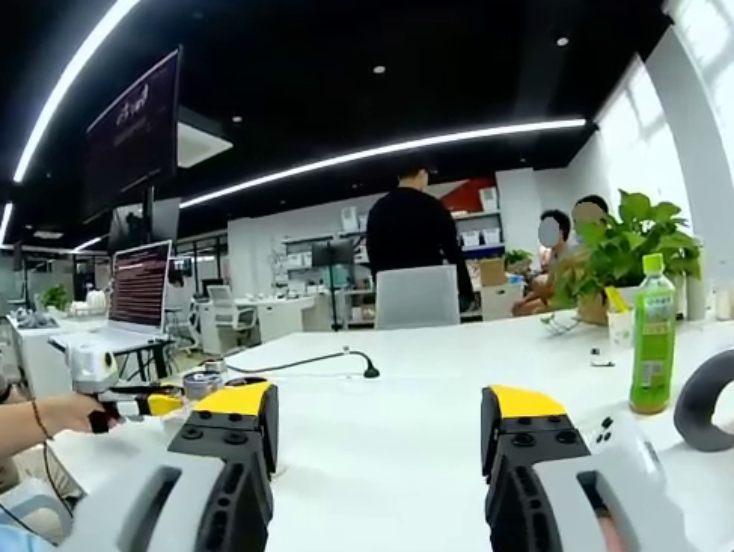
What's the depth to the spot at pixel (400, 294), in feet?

Looks like 5.7 feet.

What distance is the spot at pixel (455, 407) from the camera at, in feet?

That's 1.6 feet.

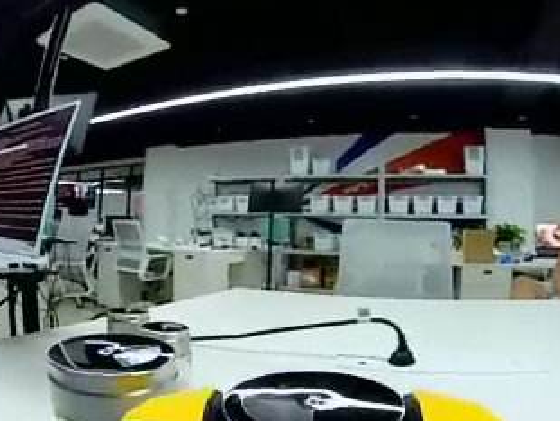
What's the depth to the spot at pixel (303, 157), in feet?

Looks like 18.0 feet.

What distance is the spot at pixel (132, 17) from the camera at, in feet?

That's 8.5 feet.

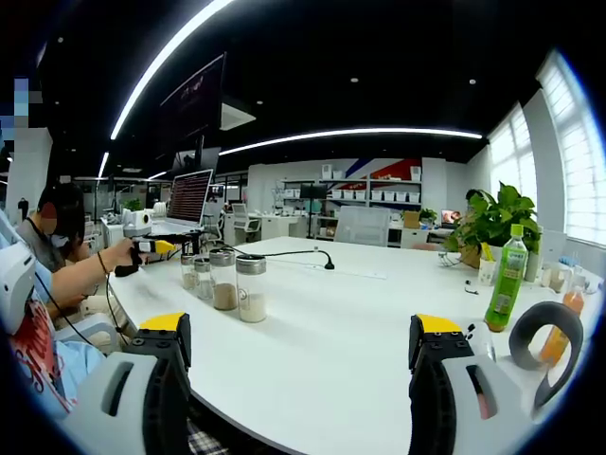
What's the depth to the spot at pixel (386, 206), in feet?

Looks like 16.0 feet.

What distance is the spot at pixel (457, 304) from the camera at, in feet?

That's 1.2 feet.

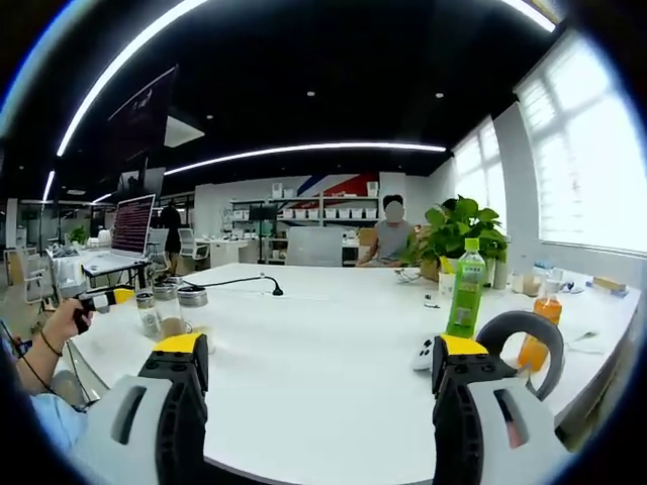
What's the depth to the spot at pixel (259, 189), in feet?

Looks like 18.2 feet.

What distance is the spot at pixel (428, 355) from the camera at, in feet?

That's 0.9 feet.

